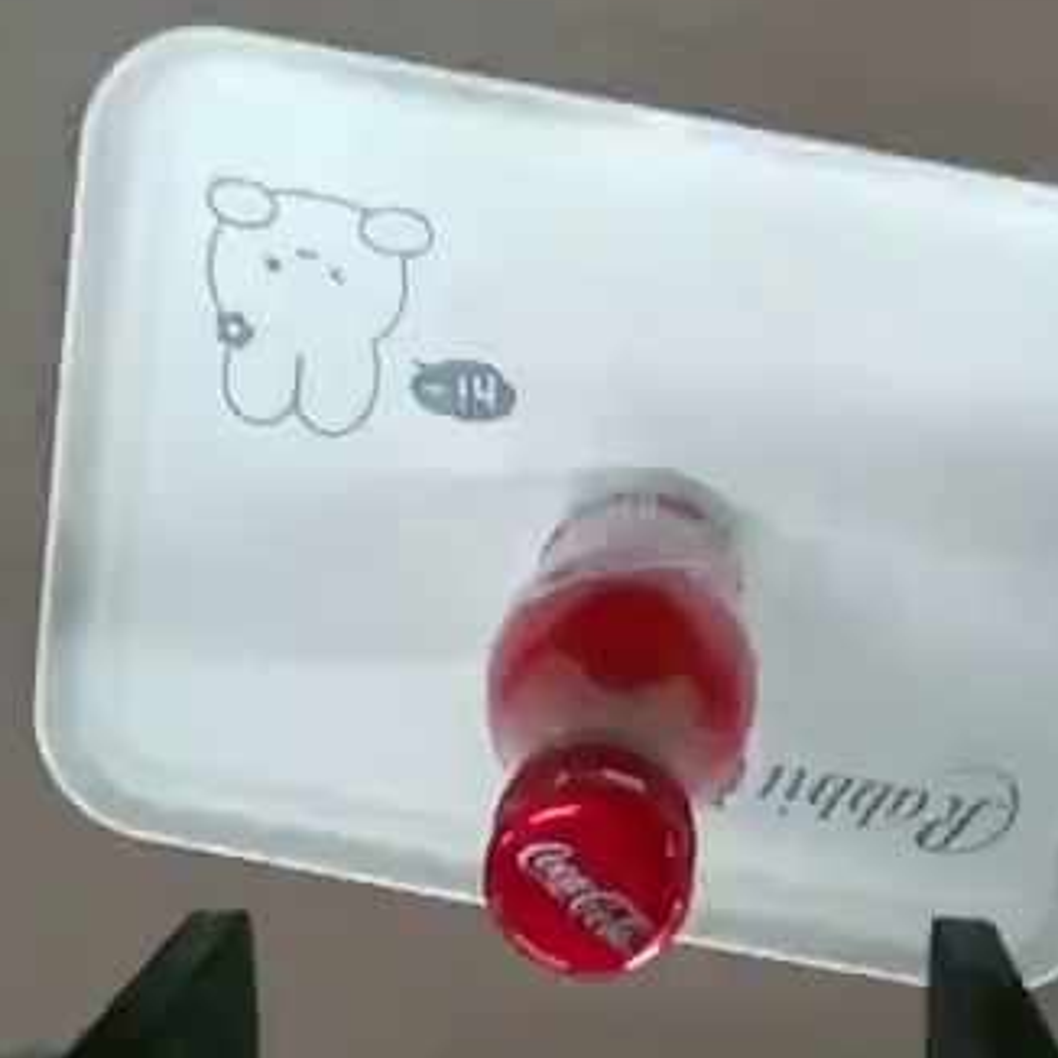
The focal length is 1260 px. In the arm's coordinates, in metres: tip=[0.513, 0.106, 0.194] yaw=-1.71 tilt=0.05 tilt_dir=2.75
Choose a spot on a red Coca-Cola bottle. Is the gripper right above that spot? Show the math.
Red Coca-Cola bottle: pixel (618, 679)
Where the gripper would land: (603, 912)
Error right in the picture ≈ -0.001 m
Error up in the picture ≈ 0.017 m
Picture right, in the arm's axes = (cos(yaw), sin(yaw)) = (cos(-1.71), sin(-1.71)) = (-0.139, -0.990)
Picture up, in the arm's axes = (-sin(yaw), cos(yaw)) = (0.990, -0.139)
Move = error right × picture right + error up × picture up = -0.001 × (-0.139, -0.990) + 0.017 × (0.990, -0.139) = (0.017, -0.001) m
New position = tip + move = (0.513, 0.106) + (0.017, -0.001) = (0.530, 0.105) m
Length of the move = √(0.017² + (-0.001)²) = 0.017 m
Lined up (within 0.02 m)? 0.017 < 0.02, so yes
